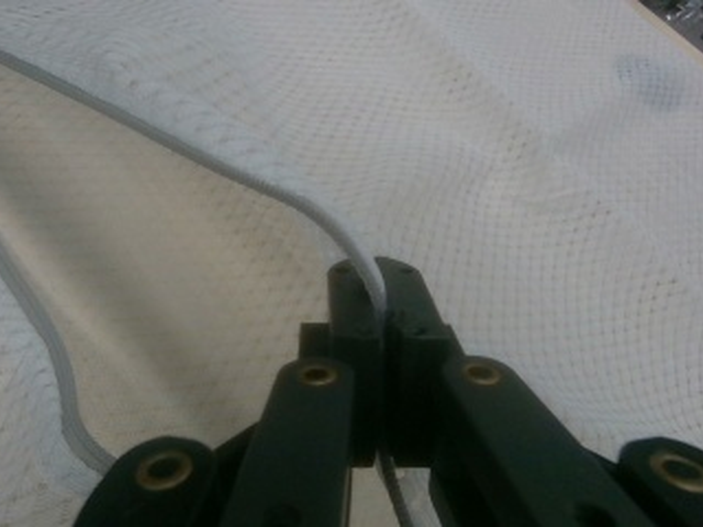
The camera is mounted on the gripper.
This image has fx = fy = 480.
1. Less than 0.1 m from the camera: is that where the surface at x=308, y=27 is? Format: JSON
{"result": false}
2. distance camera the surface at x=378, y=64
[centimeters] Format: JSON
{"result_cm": 25.1}
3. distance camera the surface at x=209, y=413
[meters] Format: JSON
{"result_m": 0.153}
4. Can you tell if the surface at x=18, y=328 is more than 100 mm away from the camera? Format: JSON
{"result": true}
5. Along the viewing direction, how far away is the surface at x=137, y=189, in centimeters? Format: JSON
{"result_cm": 17.3}
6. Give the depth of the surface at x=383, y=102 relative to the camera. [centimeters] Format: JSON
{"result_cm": 24.0}
